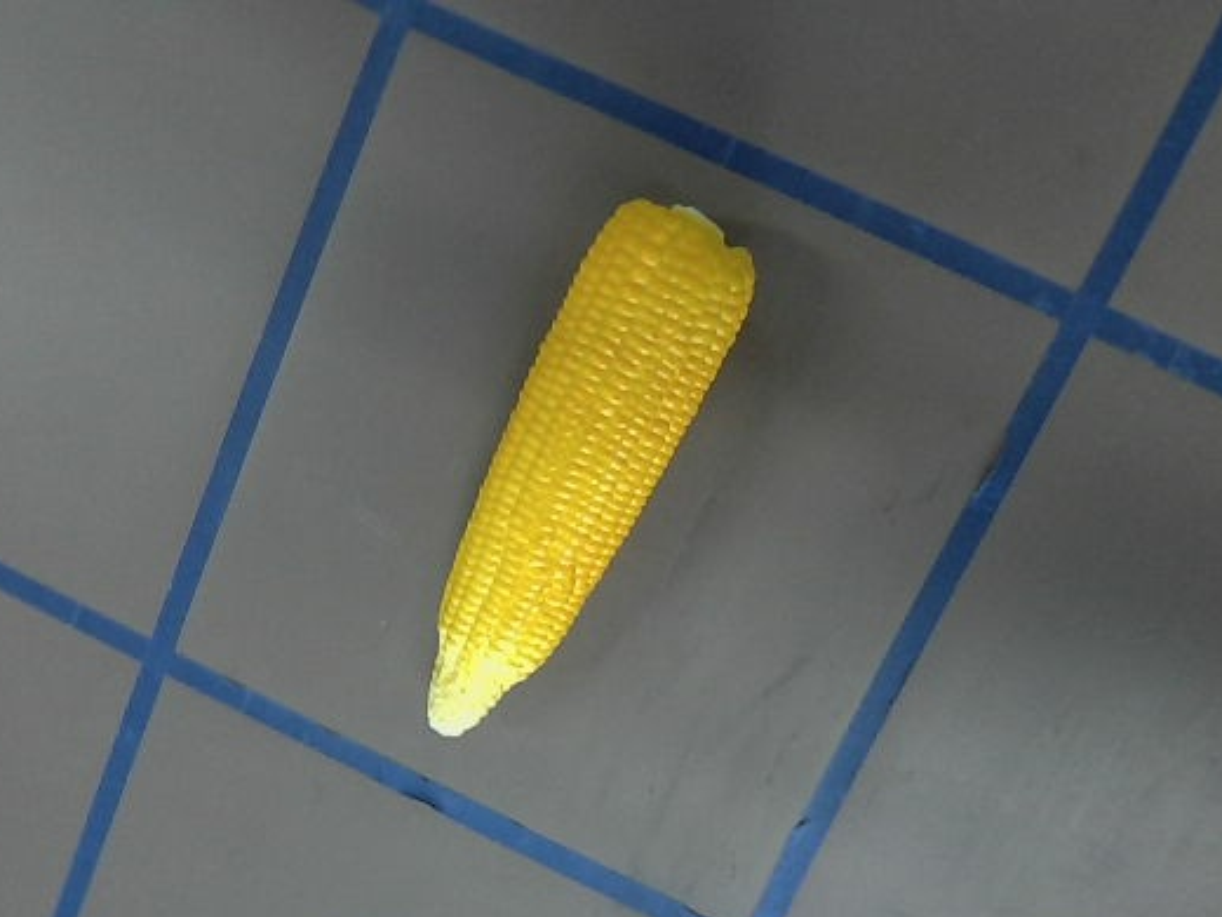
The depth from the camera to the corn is 31.3 cm.
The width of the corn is 4.7 cm.
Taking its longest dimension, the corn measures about 18.2 cm.
